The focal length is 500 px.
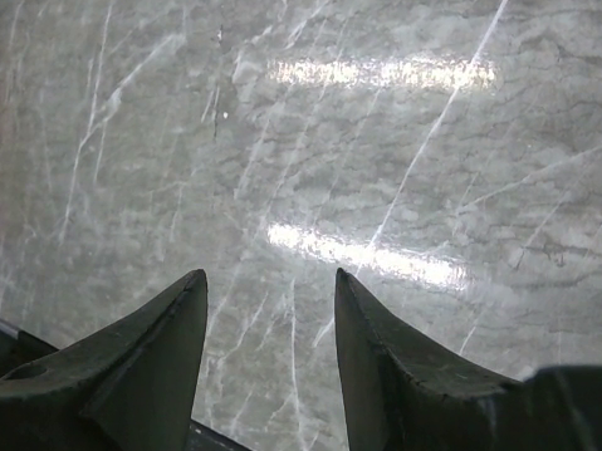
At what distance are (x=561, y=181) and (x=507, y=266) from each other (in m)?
0.052

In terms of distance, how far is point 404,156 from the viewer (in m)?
0.290

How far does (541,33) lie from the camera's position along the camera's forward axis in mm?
244

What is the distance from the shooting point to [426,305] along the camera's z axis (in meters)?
0.295

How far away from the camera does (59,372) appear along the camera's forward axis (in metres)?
0.074

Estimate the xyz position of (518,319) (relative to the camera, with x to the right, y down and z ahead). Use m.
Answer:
(0.117, 0.051, 0.269)

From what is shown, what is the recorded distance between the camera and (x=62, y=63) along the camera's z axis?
444 millimetres

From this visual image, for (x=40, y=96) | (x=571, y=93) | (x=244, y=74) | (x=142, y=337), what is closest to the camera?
(x=142, y=337)

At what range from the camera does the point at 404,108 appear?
28.5 cm

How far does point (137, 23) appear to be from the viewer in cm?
38.7

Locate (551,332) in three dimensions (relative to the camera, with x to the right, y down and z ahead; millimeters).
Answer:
(131, 56, 261)

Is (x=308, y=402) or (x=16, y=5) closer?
(x=308, y=402)

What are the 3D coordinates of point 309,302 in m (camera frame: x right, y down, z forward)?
(0.006, 0.052, 0.338)

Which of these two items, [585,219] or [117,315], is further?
[117,315]

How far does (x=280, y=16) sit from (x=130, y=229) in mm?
222

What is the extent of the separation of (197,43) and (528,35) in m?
0.222

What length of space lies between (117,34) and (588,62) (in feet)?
1.122

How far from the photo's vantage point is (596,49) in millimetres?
234

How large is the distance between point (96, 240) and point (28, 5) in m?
0.236

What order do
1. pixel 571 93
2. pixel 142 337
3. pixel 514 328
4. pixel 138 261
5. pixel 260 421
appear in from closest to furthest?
pixel 142 337 < pixel 571 93 < pixel 514 328 < pixel 260 421 < pixel 138 261

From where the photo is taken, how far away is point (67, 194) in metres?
0.467

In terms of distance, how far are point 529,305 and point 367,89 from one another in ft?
0.497

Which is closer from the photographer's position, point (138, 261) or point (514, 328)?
point (514, 328)
